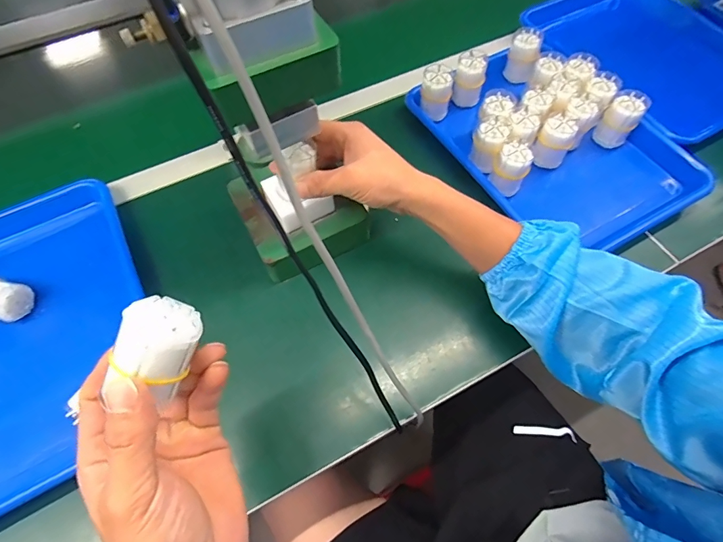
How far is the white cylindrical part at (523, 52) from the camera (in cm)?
56.6
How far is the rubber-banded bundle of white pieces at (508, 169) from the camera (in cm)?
46.8
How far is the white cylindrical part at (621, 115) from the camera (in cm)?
50.0
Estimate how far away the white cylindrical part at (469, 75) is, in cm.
54.5
